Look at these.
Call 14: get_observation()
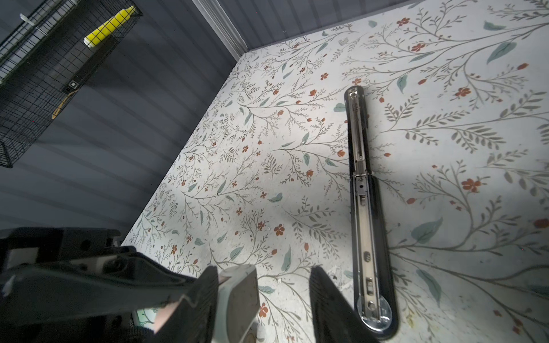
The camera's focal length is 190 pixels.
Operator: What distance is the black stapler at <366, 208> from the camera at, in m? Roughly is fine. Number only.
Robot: 0.21
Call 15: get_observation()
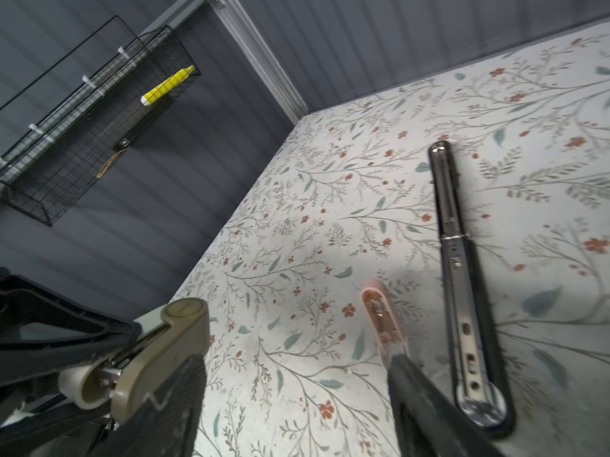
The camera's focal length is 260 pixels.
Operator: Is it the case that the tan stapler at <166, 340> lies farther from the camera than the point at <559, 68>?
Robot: No
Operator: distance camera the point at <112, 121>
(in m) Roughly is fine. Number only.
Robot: 0.52
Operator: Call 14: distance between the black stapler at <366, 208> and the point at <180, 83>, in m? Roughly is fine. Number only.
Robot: 0.64
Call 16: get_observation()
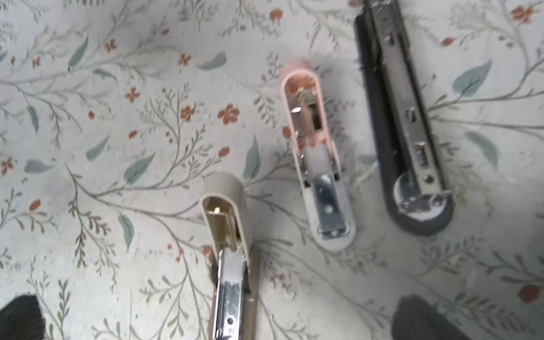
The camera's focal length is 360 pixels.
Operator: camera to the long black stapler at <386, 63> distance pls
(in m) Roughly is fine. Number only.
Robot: 0.25
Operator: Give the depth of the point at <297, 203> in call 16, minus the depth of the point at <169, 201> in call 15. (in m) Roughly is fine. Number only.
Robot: -0.37
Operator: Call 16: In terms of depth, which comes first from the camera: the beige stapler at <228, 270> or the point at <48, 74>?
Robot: beige stapler at <228, 270>
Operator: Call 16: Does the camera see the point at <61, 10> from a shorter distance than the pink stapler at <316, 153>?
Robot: No
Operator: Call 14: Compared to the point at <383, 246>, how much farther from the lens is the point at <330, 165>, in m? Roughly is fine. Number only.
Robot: 0.10
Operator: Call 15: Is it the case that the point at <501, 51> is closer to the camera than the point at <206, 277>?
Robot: Yes
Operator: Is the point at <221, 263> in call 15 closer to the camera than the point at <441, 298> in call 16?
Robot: No
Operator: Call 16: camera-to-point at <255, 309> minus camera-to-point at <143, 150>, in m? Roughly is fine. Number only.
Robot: -0.04
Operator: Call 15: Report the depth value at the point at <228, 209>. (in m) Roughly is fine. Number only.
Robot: 0.73
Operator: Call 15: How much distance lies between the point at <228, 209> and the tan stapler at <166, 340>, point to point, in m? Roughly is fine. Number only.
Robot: 0.63
